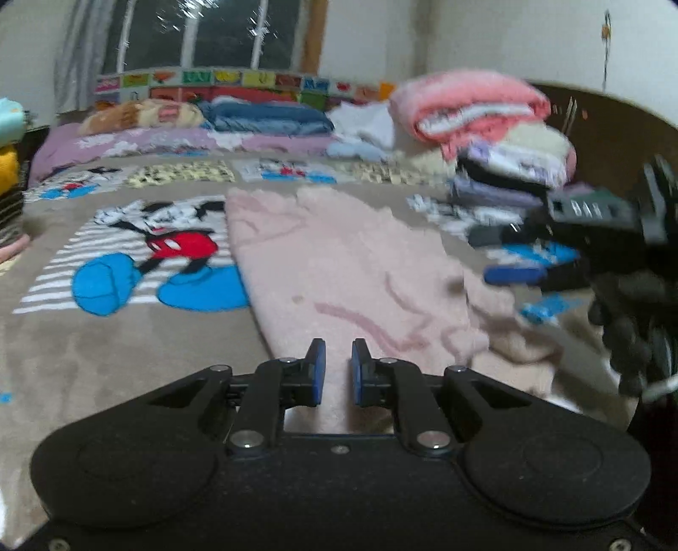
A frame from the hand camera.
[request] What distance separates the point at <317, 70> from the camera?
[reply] 1643 mm.
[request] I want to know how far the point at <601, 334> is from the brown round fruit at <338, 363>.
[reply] Not in frame.
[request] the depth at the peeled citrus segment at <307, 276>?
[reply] No peeled citrus segment in this image.
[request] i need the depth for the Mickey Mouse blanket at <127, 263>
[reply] 286 mm.
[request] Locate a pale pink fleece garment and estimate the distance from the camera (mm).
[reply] <339, 271>, 270 mm
